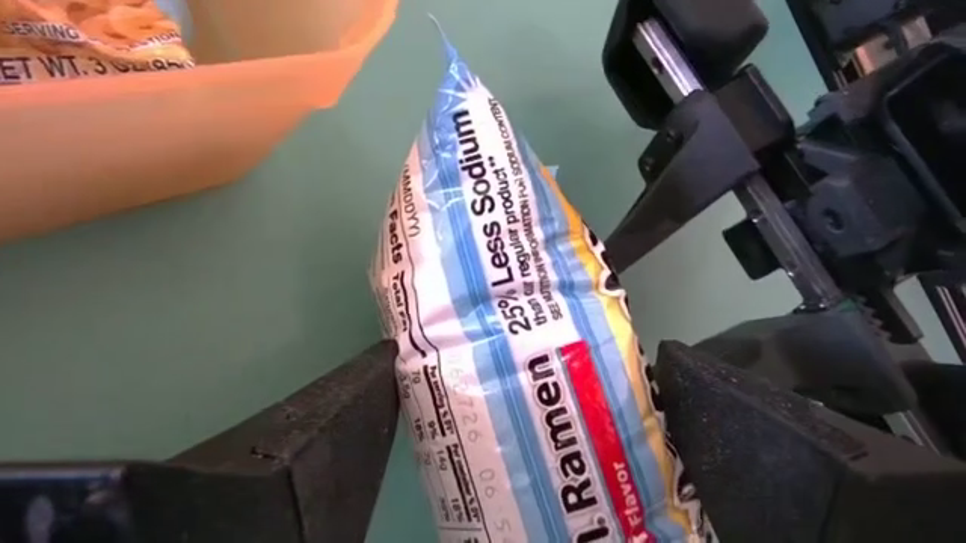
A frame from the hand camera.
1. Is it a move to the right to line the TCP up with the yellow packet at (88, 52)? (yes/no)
no
